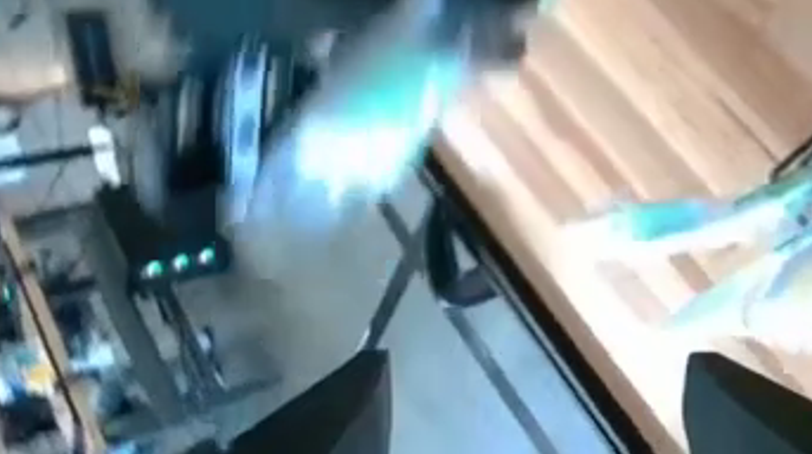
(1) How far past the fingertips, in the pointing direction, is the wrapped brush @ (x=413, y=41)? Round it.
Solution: ~2 inches
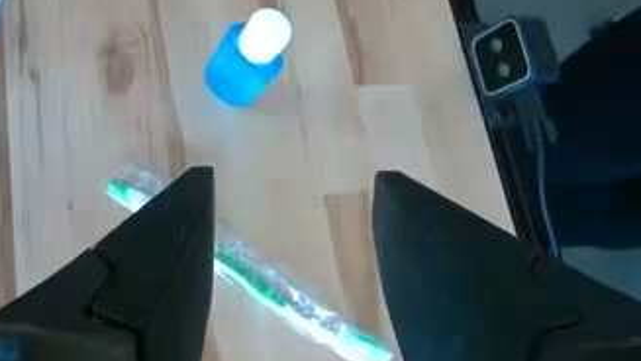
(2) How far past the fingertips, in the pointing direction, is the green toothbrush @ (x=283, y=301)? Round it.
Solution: ~8 inches
